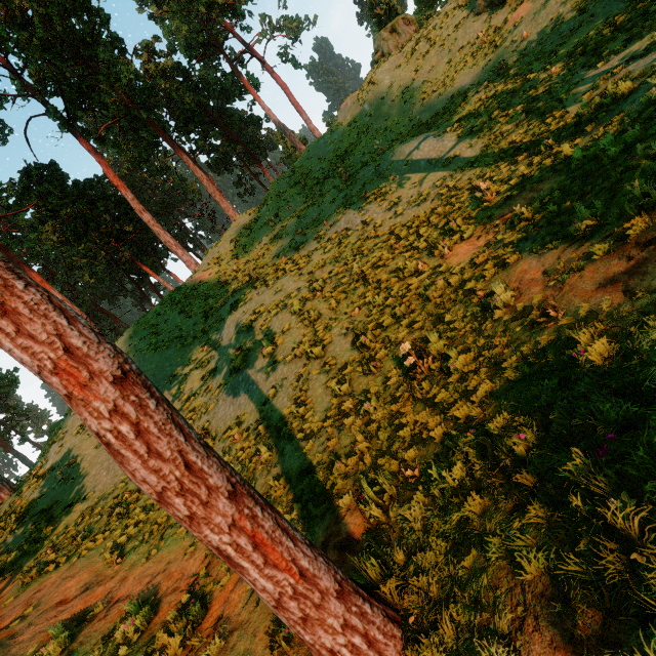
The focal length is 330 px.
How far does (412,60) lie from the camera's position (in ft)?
80.3

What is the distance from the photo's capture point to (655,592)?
2018 millimetres

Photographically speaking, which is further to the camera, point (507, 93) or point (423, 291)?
point (507, 93)

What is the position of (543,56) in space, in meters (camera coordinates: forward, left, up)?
(14.84, -9.76, 12.26)

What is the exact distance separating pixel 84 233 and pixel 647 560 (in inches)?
1724

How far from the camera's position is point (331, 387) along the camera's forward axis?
7934 millimetres

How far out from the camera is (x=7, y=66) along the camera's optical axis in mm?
28500

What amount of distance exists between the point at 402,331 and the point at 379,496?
4112mm

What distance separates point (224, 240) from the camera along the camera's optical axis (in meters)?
28.2

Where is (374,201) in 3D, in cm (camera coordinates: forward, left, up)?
(1560, -222, 602)

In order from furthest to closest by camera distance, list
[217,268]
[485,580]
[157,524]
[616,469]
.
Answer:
[217,268]
[157,524]
[485,580]
[616,469]

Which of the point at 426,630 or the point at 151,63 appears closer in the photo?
the point at 426,630

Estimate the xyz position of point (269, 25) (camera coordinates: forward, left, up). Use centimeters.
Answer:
(5631, 1012, 5200)

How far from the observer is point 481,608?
2811 millimetres

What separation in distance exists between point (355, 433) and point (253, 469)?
3.41 meters

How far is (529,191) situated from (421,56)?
21096mm

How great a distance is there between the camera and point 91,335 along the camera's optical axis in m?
2.87

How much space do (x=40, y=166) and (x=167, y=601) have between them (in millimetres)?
47653

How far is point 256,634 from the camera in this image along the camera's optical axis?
4.54 m

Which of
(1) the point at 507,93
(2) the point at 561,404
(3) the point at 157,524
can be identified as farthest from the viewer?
(1) the point at 507,93

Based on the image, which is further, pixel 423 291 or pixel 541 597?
pixel 423 291

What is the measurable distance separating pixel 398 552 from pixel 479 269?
6403mm

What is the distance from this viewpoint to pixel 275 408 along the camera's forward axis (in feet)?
30.6
